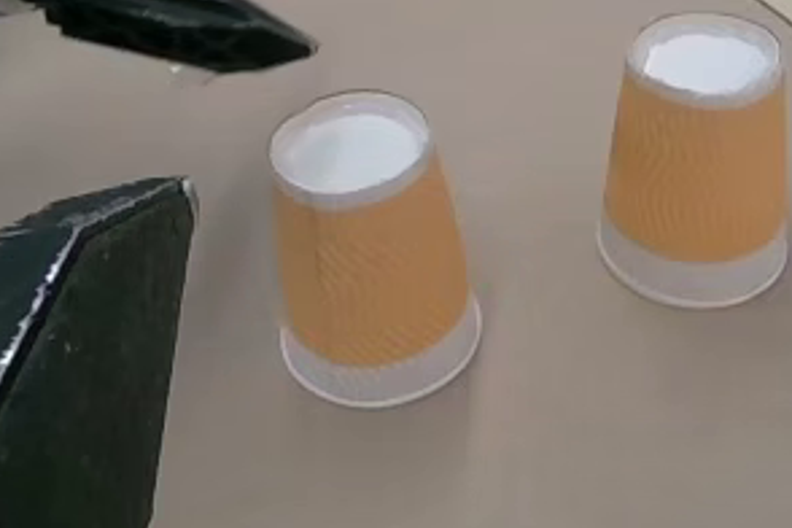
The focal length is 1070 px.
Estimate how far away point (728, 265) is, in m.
0.372
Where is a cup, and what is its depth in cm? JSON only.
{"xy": [378, 308], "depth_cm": 33.5}
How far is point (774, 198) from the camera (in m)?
0.368
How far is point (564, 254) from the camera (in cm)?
40.5
